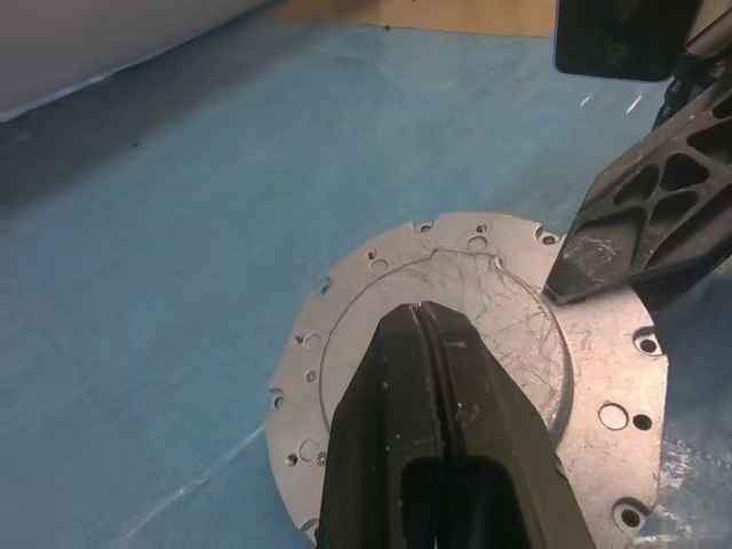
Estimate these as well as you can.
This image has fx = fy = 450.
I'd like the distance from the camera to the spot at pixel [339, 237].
21.1cm
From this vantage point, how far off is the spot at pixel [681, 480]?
11.5cm
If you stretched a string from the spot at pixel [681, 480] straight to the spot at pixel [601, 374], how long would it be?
4.8cm
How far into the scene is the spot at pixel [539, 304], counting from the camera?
11.0cm
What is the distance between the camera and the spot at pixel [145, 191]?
27.8cm
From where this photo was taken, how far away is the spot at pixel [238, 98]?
35.0cm
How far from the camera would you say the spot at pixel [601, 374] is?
9.6cm
